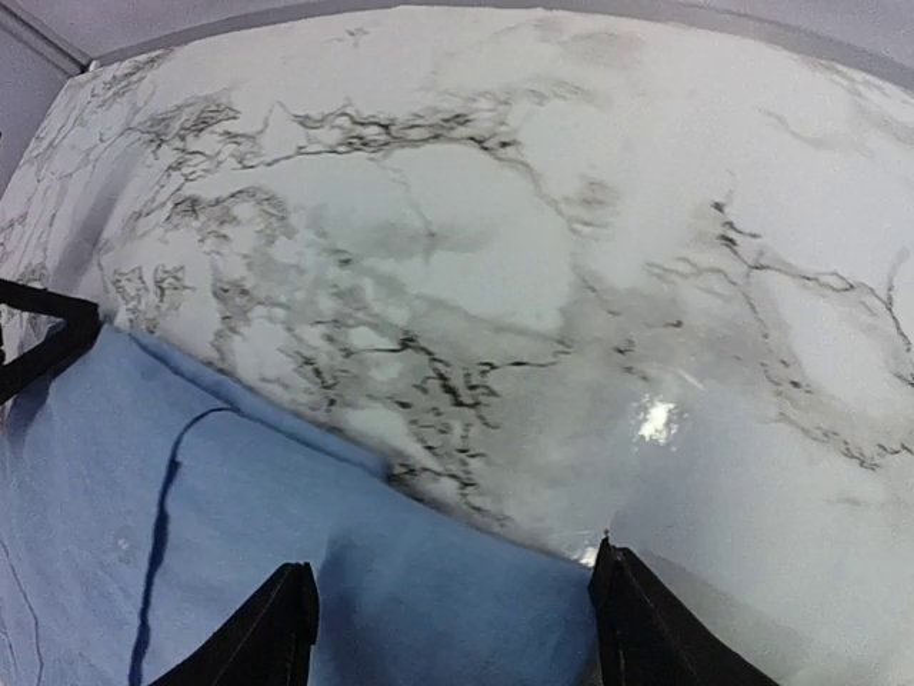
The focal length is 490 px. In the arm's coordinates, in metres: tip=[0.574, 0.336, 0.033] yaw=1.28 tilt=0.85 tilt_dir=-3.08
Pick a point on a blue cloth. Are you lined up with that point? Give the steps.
Blue cloth: pixel (430, 600)
Going straight down, the gripper lands at: (456, 586)
Offset right in the image ~ -0.005 m
Offset up in the image ~ -0.004 m
Image right, in the arm's axes = (cos(yaw), sin(yaw)) = (cos(1.28), sin(1.28)) = (0.287, 0.958)
Image up, in the arm's axes = (-sin(yaw), cos(yaw)) = (-0.958, 0.287)
Move = offset right * image right + offset up * image up = -0.005 * (0.287, 0.958) + (-0.004) * (-0.958, 0.287) = (0.002, -0.006) m
Goal = tip + move = (0.574, 0.336) + (0.002, -0.006) = (0.576, 0.330) m
Length of the move = sqrt(0.002**2 + (-0.006)**2) = 0.006 m
Lined up (within 0.02 m)? 0.006 < 0.02, so yes
